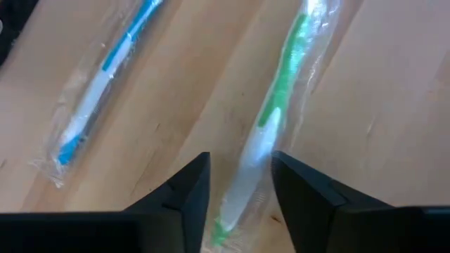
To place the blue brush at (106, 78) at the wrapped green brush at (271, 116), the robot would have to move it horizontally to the right in the image.
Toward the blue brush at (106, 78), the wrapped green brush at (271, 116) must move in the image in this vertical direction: up.
